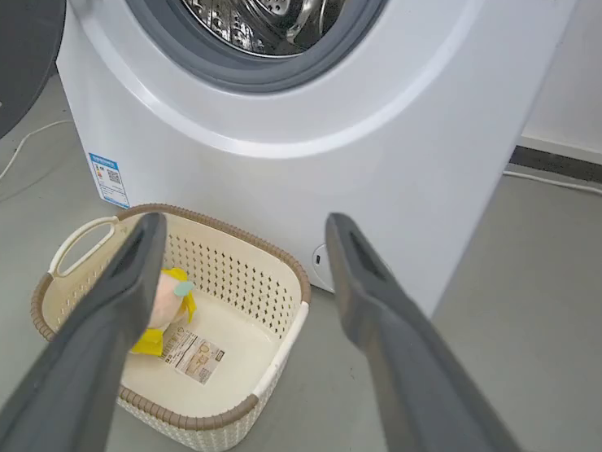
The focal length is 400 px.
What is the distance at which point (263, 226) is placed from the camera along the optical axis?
58.5 cm

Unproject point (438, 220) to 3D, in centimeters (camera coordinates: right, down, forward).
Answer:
(14.7, -0.7, 46.3)

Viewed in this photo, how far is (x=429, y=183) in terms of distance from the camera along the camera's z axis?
0.439 meters

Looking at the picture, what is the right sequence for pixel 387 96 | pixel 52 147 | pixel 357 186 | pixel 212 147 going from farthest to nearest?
pixel 52 147
pixel 212 147
pixel 357 186
pixel 387 96

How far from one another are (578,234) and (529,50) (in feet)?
1.963

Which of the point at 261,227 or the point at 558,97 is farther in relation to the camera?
the point at 558,97

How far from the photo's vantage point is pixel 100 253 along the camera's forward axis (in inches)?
20.41

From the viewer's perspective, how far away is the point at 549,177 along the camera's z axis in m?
0.926

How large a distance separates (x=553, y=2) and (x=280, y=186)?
0.320 metres

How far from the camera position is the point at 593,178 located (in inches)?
36.06

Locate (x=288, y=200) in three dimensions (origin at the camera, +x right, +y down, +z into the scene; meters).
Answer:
(-0.018, -0.034, 0.533)

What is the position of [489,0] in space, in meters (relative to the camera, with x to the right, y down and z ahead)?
(0.143, -0.172, 0.317)

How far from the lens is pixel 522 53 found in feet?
1.091

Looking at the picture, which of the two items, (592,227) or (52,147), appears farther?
(52,147)

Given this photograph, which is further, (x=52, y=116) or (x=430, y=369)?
(x=52, y=116)

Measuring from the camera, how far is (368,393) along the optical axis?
0.549m

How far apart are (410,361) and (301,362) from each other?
1.723 ft

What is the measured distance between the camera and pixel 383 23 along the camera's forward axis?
0.373 meters

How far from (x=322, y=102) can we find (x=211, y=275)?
302mm

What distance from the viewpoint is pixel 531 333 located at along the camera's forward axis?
0.645m

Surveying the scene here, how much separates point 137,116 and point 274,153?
0.219 metres

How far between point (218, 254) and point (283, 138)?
18.9 centimetres

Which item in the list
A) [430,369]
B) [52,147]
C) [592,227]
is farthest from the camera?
[52,147]
